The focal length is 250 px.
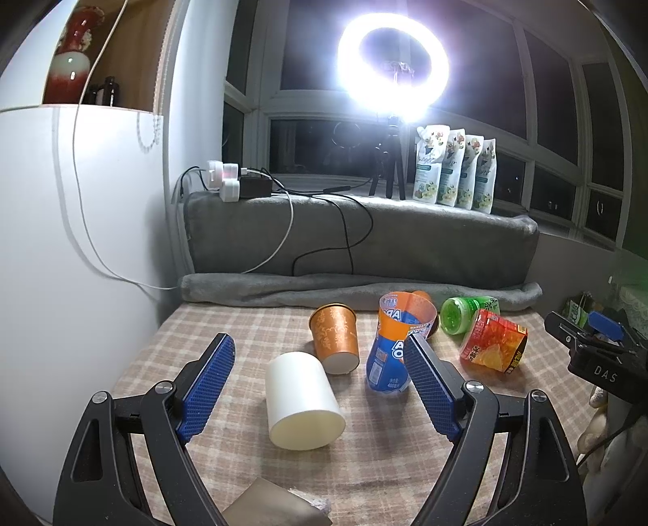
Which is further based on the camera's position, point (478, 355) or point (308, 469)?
point (478, 355)

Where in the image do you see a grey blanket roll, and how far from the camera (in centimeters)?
(355, 289), 46.5 centimeters

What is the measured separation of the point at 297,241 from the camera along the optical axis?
478 mm

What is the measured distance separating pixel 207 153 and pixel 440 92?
63.0 centimetres

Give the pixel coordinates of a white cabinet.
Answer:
[76, 227]

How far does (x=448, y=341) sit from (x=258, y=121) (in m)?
1.169

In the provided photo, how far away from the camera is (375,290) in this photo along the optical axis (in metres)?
0.463

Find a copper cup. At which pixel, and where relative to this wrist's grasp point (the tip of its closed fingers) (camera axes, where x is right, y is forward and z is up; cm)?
(336,337), offset (2.2, 18.4, -5.3)

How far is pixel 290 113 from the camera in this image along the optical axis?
40.13 inches

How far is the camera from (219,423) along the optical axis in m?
0.230

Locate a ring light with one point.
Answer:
(393,66)

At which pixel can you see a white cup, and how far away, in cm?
(302,401), 20.0 cm

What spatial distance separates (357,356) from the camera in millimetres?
305

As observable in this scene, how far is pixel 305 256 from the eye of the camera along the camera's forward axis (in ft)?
1.607

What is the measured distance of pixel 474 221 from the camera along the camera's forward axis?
45.0cm

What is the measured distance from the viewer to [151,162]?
1.227 ft

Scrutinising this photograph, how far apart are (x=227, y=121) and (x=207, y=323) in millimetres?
836

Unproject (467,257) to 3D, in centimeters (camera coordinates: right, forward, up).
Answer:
(32.3, 48.0, 2.7)

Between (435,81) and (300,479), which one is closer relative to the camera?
(300,479)

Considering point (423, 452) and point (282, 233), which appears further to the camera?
point (282, 233)

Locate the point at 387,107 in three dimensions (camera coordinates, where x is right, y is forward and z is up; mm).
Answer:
(151, 456, 363)

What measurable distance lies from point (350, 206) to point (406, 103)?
29.2cm
